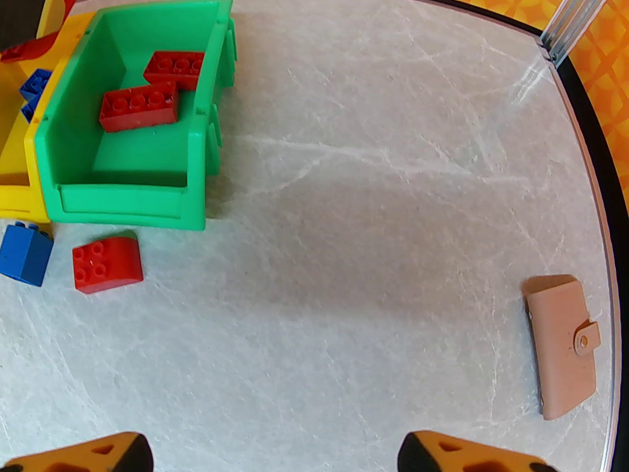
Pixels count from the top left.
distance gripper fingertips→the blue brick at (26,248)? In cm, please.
24 centimeters
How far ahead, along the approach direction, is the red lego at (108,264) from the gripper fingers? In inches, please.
6 inches
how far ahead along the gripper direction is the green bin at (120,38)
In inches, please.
11 inches
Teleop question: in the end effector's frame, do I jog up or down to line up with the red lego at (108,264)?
Down
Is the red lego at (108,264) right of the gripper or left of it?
Left
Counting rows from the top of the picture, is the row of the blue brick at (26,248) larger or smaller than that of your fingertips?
Smaller
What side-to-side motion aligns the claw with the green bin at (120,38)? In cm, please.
13 centimeters to the left
